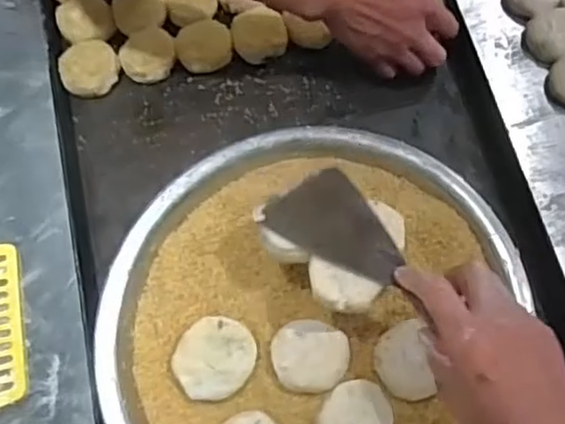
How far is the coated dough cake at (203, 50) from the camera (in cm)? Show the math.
Edges: (174, 45), (232, 45)
True size ≈ 6.1 cm
Apparent size = 232 - 174 = 58 px
Focal length ≈ 690 px
Depth = focal length × true size / apparent size = 690 × 6.1 / 58 = 72.6 cm
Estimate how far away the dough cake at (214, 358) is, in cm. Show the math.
Edges: (170, 358), (257, 358)
True size ≈ 6.7 cm
Apparent size = 257 - 170 = 87 px
Depth = focal length × true size / apparent size = 690 × 6.7 / 87 = 53.1 cm
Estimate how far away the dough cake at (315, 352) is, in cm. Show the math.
Edges: (269, 356), (350, 356)
True size ≈ 6.2 cm
Apparent size = 350 - 269 = 81 px
Depth = focal length × true size / apparent size = 690 × 6.2 / 81 = 52.8 cm
